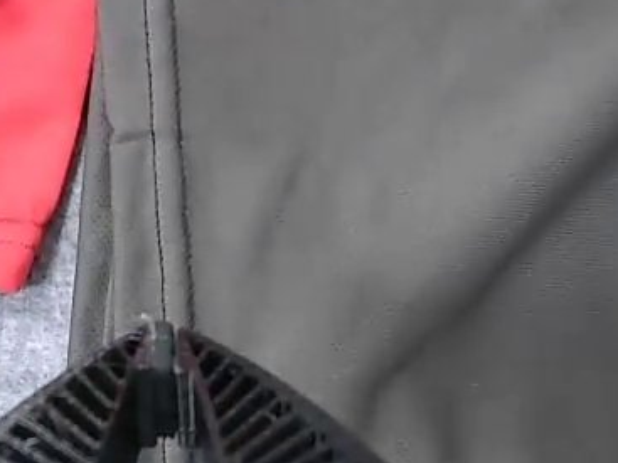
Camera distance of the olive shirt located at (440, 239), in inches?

Around 7.4 inches.

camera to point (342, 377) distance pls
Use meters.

About 0.183 meters.

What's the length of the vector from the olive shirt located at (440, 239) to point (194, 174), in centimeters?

Close to 6.2 centimeters.

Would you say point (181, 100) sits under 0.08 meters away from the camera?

Nope

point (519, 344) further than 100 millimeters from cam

Yep

